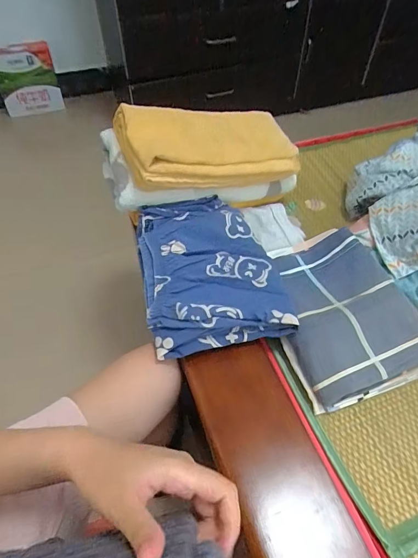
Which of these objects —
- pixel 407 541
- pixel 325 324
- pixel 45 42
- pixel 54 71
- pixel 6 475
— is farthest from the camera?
pixel 54 71

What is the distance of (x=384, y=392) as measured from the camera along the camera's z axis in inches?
21.20

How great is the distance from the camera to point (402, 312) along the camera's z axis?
0.540m

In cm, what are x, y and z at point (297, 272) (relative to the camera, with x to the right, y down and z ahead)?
(14.7, -1.0, 62.3)

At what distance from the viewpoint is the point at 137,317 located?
5.215 feet

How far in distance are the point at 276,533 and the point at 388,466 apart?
173 millimetres

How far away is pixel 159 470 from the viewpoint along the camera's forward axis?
0.255 meters

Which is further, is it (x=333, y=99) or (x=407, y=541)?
(x=333, y=99)

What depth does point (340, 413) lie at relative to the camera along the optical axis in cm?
51.5

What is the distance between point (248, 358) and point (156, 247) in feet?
0.753

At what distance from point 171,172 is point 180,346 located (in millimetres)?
267

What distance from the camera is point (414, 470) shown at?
47.7 cm

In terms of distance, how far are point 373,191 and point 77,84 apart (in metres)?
1.643

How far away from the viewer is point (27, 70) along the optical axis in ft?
5.579

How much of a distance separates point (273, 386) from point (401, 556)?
222 millimetres

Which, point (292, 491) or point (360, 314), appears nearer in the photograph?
point (292, 491)

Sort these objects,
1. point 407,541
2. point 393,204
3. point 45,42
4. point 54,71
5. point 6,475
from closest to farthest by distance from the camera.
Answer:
point 6,475, point 407,541, point 393,204, point 45,42, point 54,71

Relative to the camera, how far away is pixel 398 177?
2.264 feet

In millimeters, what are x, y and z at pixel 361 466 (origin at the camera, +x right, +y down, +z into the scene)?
(193, 236, 475)

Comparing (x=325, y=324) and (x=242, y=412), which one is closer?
(x=242, y=412)

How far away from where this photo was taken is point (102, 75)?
1.829 meters

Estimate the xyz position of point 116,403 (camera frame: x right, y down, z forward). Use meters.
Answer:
(-0.120, 0.162, 0.488)

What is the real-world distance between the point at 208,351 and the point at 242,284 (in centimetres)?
11.1
